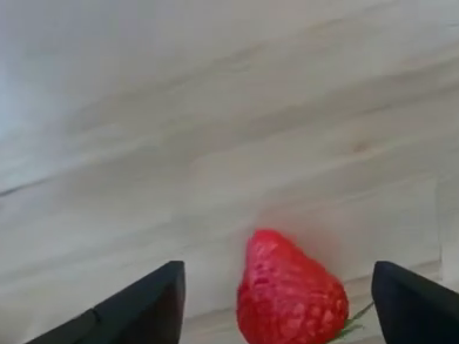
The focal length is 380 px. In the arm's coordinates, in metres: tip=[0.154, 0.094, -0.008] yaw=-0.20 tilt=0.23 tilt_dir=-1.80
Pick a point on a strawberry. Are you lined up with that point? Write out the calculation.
Strawberry: pixel (292, 303)
Spot straight below the gripper: (288, 281)
Offset right in the picture ~ 0.000 m
Offset up in the picture ~ 0.003 m
Picture right, in the arm's axes = (cos(yaw), sin(yaw)) = (cos(-0.20), sin(-0.20)) = (0.980, -0.199)
Picture up, in the arm's axes = (-sin(yaw), cos(yaw)) = (0.199, 0.980)
Move = offset right * picture right + offset up * picture up = 0.000 * (0.980, -0.199) + 0.003 * (0.199, 0.980) = (0.001, 0.003) m
Target = tip + move = (0.154, 0.094) + (0.001, 0.003) = (0.155, 0.097) m
Length of the move = sqrt(0.001**2 + 0.003**2) = 0.003 m
Lined up (within 0.02 m)? 0.003 < 0.02, so yes
